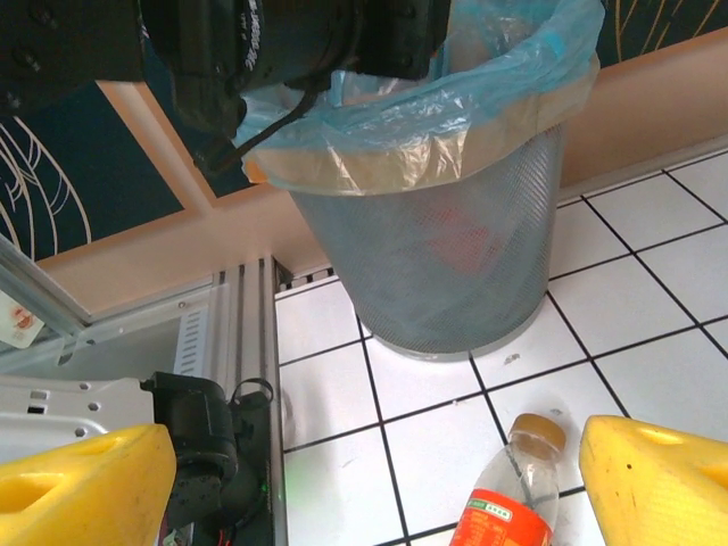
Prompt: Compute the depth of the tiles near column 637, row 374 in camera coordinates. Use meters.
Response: 0.386 m

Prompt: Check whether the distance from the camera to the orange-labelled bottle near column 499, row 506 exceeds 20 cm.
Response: yes

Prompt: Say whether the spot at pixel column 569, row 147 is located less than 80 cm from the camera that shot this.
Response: yes

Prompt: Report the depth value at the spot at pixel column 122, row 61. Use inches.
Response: 5.5 in

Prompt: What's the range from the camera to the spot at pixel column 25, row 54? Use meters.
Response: 0.130 m

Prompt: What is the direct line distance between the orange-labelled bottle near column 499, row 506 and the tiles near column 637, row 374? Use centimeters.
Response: 18.4 cm

